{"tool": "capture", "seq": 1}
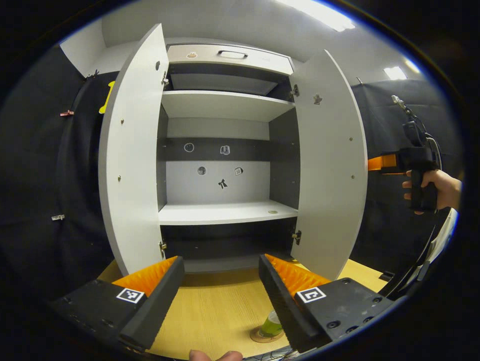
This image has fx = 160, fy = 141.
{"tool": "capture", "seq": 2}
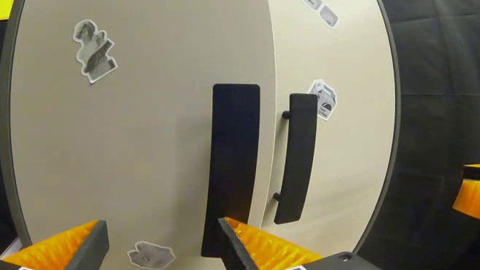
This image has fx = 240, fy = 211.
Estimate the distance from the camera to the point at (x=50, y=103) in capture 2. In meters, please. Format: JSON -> {"estimate_m": 0.146}
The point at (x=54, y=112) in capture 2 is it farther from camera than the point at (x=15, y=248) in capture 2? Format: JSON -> {"estimate": false}
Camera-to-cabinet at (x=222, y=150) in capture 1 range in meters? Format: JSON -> {"estimate_m": 0.698}
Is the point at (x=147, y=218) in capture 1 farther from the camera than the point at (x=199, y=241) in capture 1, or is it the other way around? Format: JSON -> {"estimate": "point at (x=199, y=241) in capture 1"}
